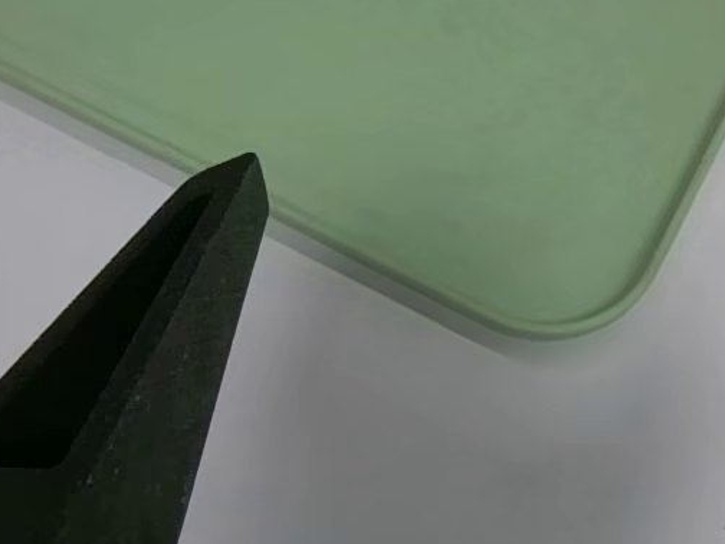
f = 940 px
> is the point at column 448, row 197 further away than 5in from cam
yep
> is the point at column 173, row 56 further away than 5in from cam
yep
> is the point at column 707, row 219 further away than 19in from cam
nope
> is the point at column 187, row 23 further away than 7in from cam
yep
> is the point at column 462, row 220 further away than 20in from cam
nope
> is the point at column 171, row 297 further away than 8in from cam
nope
